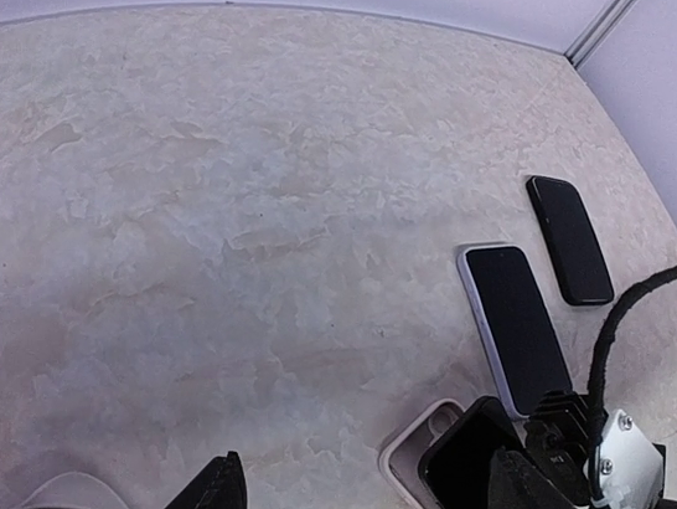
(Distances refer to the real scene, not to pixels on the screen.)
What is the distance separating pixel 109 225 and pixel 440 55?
44.9 centimetres

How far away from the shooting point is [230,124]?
0.363m

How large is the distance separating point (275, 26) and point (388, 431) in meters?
0.429

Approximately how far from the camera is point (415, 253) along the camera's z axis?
1.164 ft

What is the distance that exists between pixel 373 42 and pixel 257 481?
47.5 cm

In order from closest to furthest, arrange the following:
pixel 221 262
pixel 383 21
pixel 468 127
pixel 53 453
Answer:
1. pixel 53 453
2. pixel 221 262
3. pixel 468 127
4. pixel 383 21

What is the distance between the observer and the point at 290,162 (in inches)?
14.23

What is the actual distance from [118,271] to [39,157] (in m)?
0.130

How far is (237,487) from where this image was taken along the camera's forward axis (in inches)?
3.71

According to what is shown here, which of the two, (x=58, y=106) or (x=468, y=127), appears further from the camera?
(x=468, y=127)

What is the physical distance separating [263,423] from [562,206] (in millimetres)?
373

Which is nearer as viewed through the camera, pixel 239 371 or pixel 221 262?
pixel 239 371

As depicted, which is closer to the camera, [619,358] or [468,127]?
[619,358]

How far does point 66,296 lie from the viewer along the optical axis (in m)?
0.255

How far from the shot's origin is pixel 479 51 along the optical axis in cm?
56.8

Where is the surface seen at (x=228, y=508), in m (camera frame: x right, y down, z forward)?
(-0.026, 0.058, 0.087)

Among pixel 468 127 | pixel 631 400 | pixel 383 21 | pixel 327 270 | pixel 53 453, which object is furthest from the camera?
pixel 383 21

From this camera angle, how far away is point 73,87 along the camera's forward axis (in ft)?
1.092

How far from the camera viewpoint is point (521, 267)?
0.368m

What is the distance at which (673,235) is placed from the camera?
1.717 feet

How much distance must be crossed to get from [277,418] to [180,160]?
21.0 centimetres

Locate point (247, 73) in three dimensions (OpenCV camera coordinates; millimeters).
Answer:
(-90, -176, 399)

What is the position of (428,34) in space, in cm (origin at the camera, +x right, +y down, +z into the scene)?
(12.1, -30.5, 54.6)
